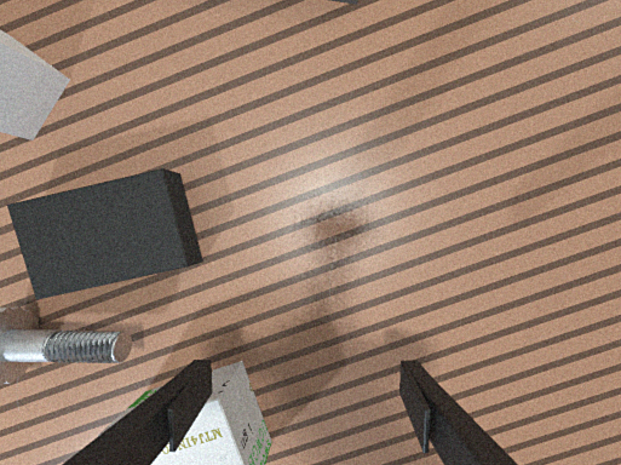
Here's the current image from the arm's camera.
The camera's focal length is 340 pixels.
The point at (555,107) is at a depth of 0.211 m.
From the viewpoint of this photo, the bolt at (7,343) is 0.208 m away.
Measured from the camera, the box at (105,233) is 0.209 m away.
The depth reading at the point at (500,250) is 0.217 m.
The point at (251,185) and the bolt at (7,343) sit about 0.174 m from each other.
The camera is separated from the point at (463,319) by 0.220 m.
